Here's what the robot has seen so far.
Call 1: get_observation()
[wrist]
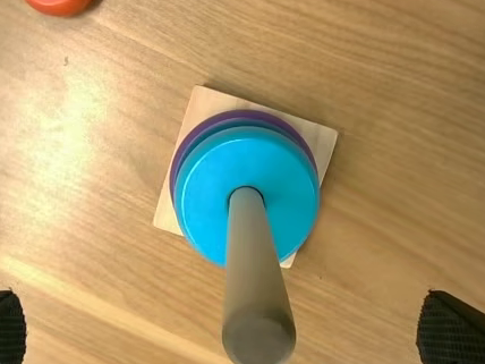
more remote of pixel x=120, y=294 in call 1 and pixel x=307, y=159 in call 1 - Pixel x=120, y=294 in call 1.
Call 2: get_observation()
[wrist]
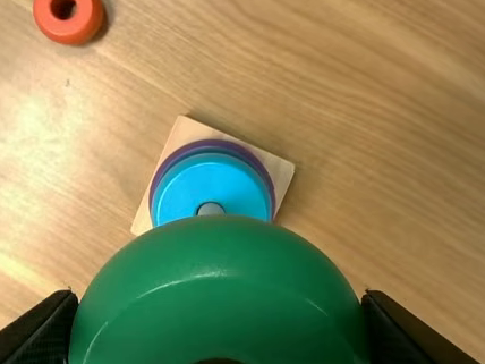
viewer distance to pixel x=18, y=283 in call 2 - 307 mm.
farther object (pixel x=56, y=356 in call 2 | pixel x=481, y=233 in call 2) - Pixel x=481, y=233 in call 2.
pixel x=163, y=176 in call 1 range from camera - 265 mm.
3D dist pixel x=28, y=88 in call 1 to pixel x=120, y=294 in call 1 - 139 mm.
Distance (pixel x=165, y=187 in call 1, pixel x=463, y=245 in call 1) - 183 mm.
